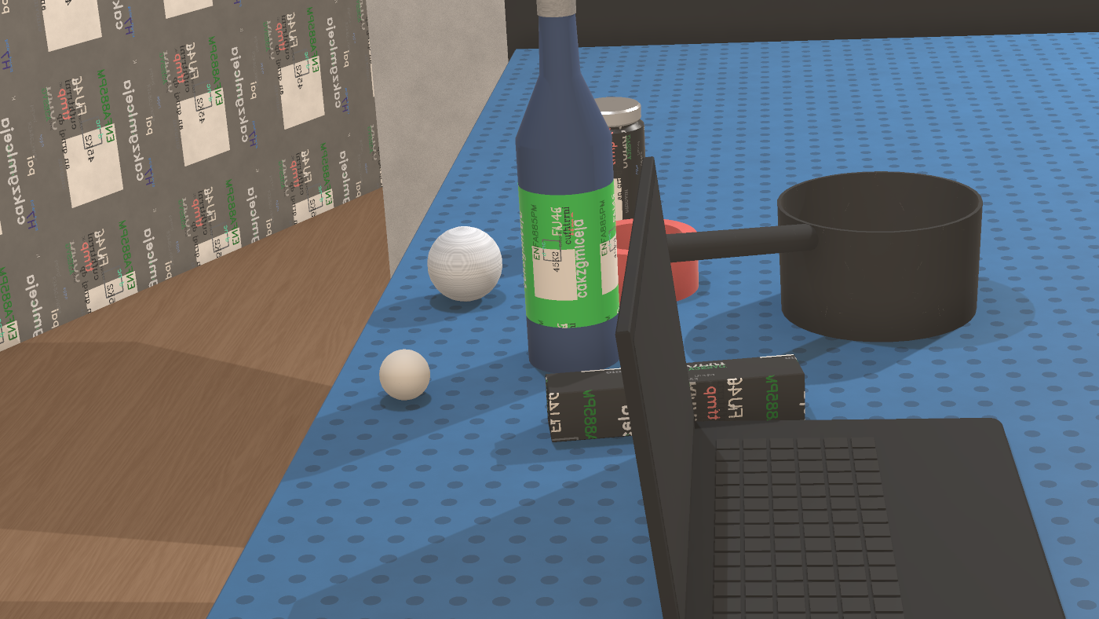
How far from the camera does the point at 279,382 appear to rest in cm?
393.6

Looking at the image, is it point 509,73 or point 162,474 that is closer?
point 509,73

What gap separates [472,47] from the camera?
2.836 metres

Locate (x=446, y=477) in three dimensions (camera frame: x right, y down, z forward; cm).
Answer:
(-7.4, 11.9, 133.3)

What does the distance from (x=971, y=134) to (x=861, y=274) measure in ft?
2.092

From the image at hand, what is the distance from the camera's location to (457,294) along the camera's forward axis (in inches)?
64.73

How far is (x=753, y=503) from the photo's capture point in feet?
4.069

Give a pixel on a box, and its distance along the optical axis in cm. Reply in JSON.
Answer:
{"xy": [710, 390], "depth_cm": 137.3}

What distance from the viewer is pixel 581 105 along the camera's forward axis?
1439 millimetres

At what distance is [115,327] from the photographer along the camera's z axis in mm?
4304

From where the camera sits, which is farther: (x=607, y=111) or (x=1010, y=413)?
(x=607, y=111)

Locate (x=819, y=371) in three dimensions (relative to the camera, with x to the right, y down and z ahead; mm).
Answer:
(213, 49, 1475)

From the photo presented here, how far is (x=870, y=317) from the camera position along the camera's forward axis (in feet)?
4.987

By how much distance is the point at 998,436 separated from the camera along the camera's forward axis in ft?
4.326

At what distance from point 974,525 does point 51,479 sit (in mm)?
2654

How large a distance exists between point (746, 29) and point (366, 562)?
1.505 metres

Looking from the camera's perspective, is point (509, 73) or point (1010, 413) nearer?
point (1010, 413)

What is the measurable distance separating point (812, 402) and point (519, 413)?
0.734 ft
